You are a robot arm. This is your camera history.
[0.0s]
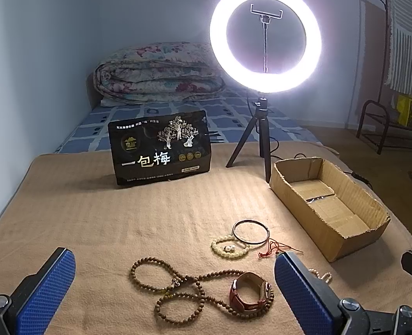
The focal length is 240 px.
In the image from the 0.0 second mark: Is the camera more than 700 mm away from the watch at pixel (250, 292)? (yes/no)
No
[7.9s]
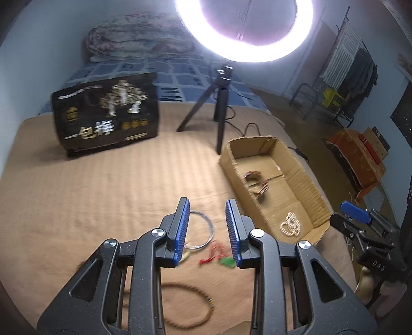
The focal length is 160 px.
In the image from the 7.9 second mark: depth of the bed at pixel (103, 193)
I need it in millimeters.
245 mm
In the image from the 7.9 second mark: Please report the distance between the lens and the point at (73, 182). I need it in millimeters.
235 mm
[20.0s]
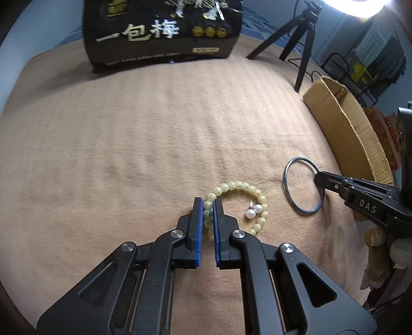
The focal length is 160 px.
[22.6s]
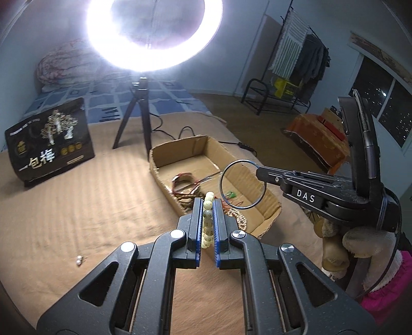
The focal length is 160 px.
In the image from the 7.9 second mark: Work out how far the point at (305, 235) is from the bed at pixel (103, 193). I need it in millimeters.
430 mm
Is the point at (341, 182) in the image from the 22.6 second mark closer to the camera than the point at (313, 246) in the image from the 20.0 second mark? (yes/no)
Yes
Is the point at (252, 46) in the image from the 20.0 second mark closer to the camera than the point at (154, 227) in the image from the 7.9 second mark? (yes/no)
No
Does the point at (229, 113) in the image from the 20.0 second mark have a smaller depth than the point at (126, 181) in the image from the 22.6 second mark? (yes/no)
Yes
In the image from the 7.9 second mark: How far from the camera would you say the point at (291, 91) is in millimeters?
1853 mm
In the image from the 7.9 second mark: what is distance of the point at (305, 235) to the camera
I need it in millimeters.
280 mm
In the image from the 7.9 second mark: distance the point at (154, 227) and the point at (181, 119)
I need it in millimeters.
301 mm
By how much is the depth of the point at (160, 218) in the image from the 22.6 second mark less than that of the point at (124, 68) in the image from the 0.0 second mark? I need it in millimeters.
841 mm
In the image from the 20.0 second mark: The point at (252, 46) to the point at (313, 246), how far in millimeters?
420 mm
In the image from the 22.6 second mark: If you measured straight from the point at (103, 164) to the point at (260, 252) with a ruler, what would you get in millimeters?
383 mm
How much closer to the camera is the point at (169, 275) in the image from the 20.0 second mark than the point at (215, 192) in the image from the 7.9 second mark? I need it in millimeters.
262 mm
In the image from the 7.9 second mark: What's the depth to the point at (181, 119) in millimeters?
435 mm
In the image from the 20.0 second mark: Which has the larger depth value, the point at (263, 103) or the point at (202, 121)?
The point at (263, 103)
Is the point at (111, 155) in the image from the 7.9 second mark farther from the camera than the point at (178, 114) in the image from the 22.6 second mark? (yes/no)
No
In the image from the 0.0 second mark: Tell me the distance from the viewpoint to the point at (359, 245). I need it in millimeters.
364 mm
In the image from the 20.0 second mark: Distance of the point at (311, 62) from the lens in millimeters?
417 mm
